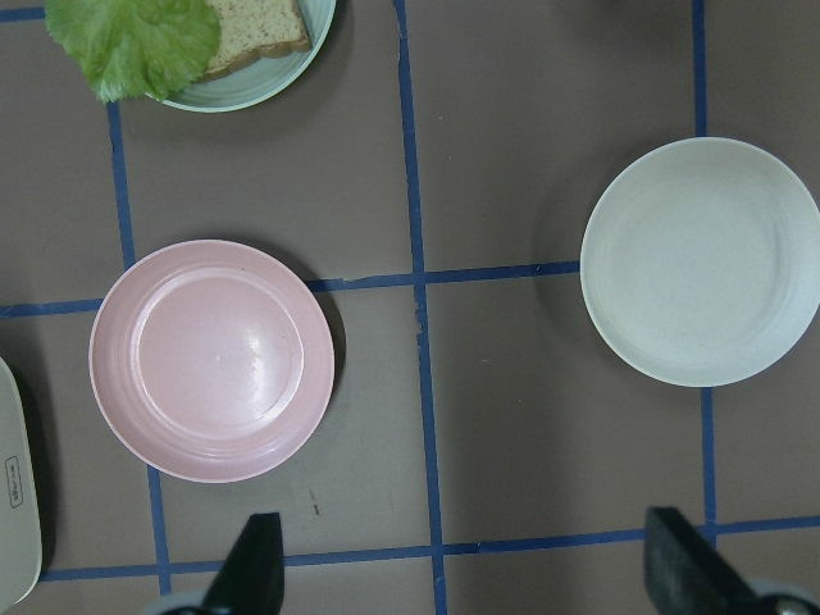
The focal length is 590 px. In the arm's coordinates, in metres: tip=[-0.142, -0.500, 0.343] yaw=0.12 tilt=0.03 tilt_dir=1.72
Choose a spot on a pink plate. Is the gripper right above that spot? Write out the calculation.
Pink plate: at (212, 360)
Where the gripper would land: (428, 345)
Offset right in the image ≈ -0.189 m
Offset up in the image ≈ -0.012 m
Image right, in the arm's axes = (cos(yaw), sin(yaw)) = (cos(0.12), sin(0.12)) = (0.993, 0.120)
Image up, in the arm's axes = (-sin(yaw), cos(yaw)) = (-0.120, 0.993)
Move = offset right · image right + offset up · image up = -0.189 · (0.993, 0.120) + (-0.012) · (-0.120, 0.993) = (-0.186, -0.035) m
Goal = tip + move = (-0.142, -0.500) + (-0.186, -0.035) = (-0.328, -0.535) m
Distance to move = √((-0.186)² + (-0.035)²) = 0.189 m
Lined up (within 0.02 m)? 0.189 ≥ 0.02, so no
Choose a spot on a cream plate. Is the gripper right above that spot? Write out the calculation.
Cream plate: at (702, 259)
Where the gripper would land: (428, 345)
Offset right in the image ≈ 0.233 m
Offset up in the image ≈ 0.073 m
Image right, in the arm's axes = (cos(yaw), sin(yaw)) = (cos(0.12), sin(0.12)) = (0.993, 0.120)
Image up, in the arm's axes = (-sin(yaw), cos(yaw)) = (-0.120, 0.993)
Move = offset right · image right + offset up · image up = 0.233 · (0.993, 0.120) + 0.073 · (-0.120, 0.993) = (0.223, 0.100) m
Goal = tip + move = (-0.142, -0.500) + (0.223, 0.100) = (0.081, -0.400) m
Distance to move = √(0.223² + 0.100²) = 0.244 m
Lined up (within 0.02 m)? 0.244 ≥ 0.02, so no
